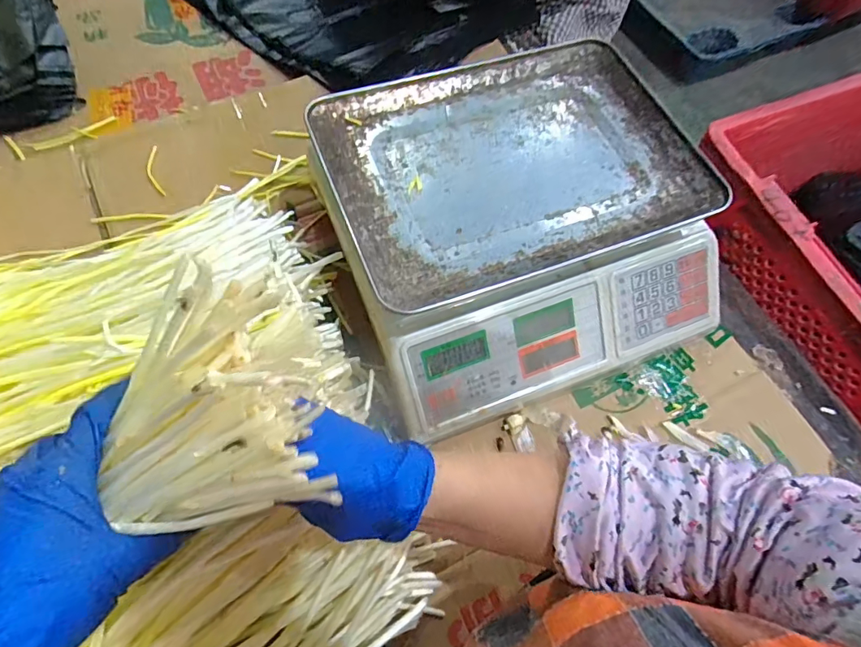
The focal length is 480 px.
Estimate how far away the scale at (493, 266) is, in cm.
45.2
